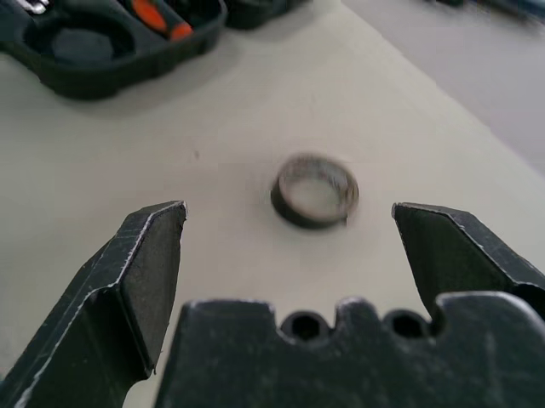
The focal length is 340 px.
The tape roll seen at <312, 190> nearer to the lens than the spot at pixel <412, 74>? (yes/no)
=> yes
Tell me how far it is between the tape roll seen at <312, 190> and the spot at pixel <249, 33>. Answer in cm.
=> Looks like 16.4 centimetres.
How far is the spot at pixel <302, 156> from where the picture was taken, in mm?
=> 236 millimetres.
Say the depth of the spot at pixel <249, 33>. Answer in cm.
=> Somewhere near 29.7 centimetres.
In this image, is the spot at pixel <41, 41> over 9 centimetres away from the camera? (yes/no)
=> yes
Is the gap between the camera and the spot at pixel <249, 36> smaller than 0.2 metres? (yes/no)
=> no
